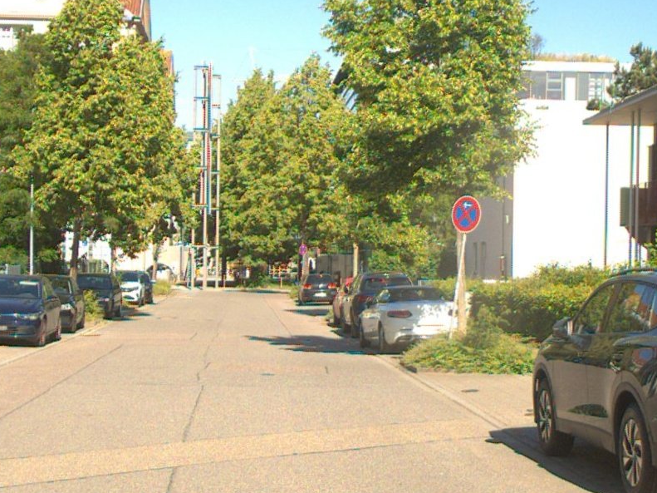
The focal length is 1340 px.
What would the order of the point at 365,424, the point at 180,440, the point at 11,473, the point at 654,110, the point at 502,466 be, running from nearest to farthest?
the point at 11,473, the point at 502,466, the point at 180,440, the point at 365,424, the point at 654,110

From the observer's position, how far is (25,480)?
10.2 meters

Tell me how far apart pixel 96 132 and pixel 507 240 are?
85.2ft

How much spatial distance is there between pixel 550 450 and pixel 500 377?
27.8ft

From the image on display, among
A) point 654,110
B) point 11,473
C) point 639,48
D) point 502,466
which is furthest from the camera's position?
point 639,48

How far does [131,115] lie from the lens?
38110 mm

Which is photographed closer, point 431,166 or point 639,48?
point 431,166

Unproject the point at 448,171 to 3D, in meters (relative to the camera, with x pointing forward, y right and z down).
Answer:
(23.57, 2.09, -1.25)

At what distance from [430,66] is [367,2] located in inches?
65.8

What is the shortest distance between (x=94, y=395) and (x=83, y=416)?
281 cm

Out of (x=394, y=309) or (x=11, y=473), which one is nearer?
(x=11, y=473)

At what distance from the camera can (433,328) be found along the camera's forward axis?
91.1 ft

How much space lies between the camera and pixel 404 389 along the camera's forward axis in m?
19.5

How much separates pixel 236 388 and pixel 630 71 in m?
60.4

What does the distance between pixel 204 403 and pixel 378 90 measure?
8.99 meters

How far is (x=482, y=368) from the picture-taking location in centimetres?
2223

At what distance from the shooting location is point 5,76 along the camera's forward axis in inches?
2049

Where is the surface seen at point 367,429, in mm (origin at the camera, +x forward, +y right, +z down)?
(14079, 411, 1831)

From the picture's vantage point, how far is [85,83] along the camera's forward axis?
41.4m

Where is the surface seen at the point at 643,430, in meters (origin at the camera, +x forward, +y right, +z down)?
(9.44, 2.21, 1.23)

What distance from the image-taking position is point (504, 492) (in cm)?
1011

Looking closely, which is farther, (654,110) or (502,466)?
(654,110)

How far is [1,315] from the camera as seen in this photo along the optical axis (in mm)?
28080
